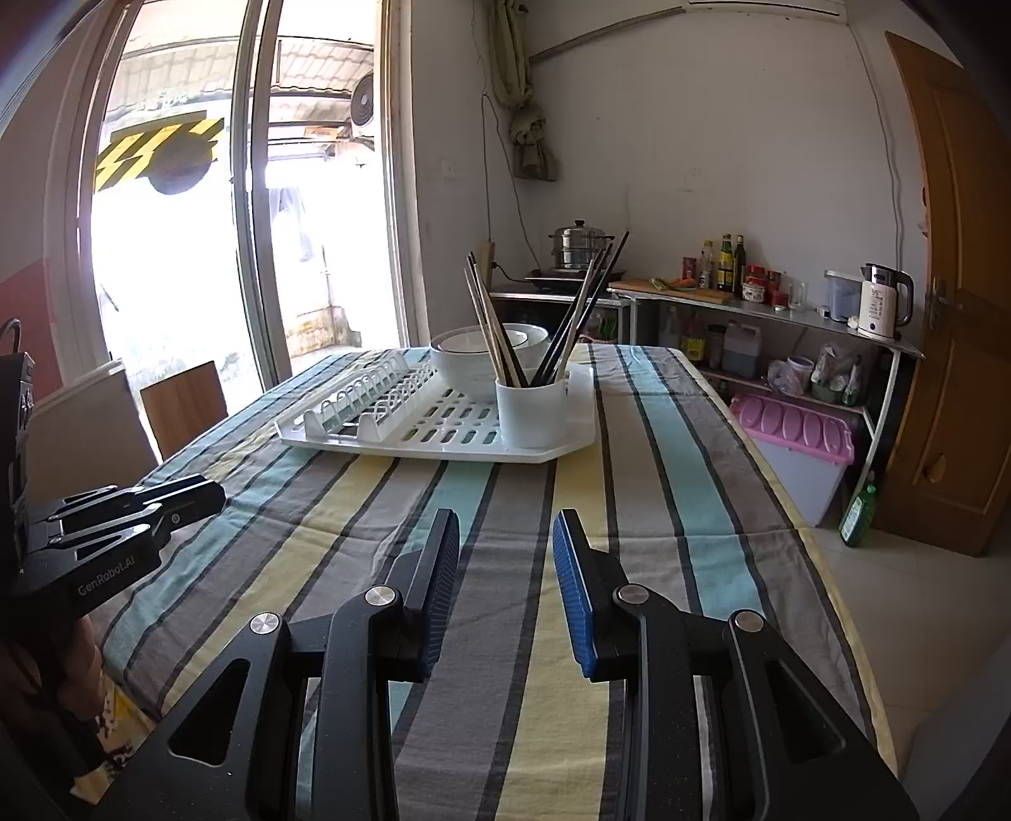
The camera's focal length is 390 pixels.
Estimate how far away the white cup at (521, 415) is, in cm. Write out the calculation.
Actual size ~ 6.4 cm
Opposite edges: (498, 416), (565, 414)
Size in the image = sqrt((565 - 498)**2 + (416 - 414)**2) = 67 px
Depth = focal length * actual size / size in the image = 390 * 6.4 / 67 = 37.3 cm
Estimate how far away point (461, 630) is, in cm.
20.6
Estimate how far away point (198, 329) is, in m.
1.004
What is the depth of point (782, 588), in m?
0.197
